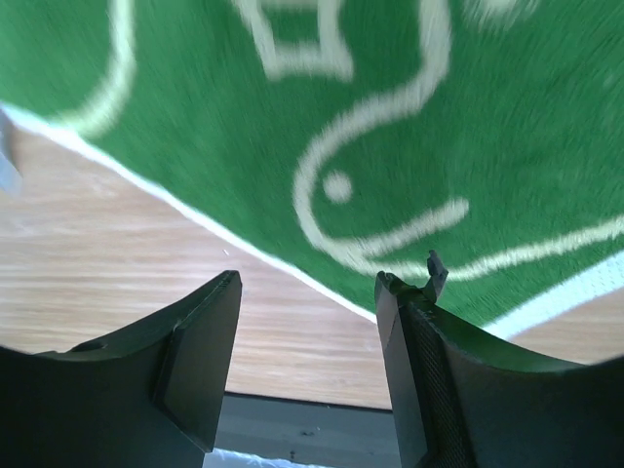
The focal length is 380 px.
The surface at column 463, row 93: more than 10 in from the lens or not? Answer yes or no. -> no
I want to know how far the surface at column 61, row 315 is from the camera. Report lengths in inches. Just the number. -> 11.0
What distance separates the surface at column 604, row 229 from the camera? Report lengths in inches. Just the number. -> 5.5
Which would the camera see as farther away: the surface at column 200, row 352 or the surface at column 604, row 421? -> surface at column 200, row 352
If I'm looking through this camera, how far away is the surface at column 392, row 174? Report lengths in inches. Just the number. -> 5.6
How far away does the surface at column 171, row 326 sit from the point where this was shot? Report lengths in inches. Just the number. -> 3.5
